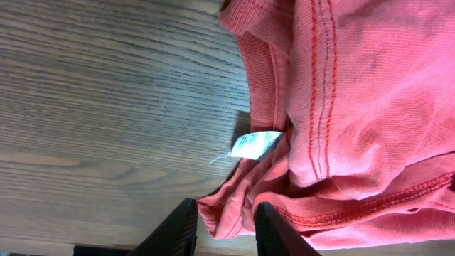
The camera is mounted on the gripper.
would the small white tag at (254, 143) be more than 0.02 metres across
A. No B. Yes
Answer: B.
